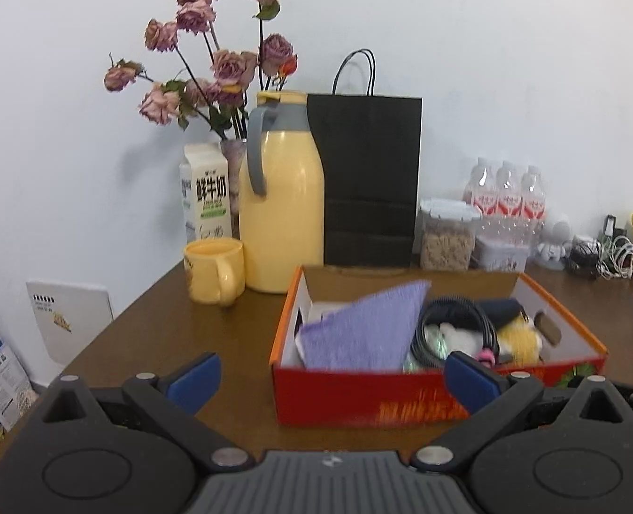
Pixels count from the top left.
**Do you think the spot at x=359, y=154 or the spot at x=452, y=370 is closer to the camera?**
The spot at x=452, y=370

**Depth to the spot at x=102, y=293, please.**
90.5 cm

**quick q: the spot at x=442, y=481 under 11 cm from the cam?**
Yes

**I'd like to know the distance between the spot at x=79, y=190 and the spot at x=133, y=367.**
72.0 cm

